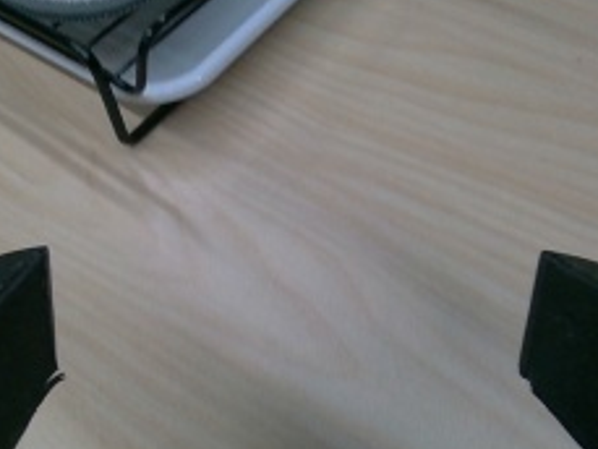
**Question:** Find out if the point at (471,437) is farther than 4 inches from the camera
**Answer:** Yes.

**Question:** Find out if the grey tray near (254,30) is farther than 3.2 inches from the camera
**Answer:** Yes.

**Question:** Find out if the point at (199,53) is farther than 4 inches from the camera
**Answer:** Yes.

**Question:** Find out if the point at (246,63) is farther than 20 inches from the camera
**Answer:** No.

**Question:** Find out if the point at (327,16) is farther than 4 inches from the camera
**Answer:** Yes.

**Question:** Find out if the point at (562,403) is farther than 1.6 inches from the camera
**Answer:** Yes.

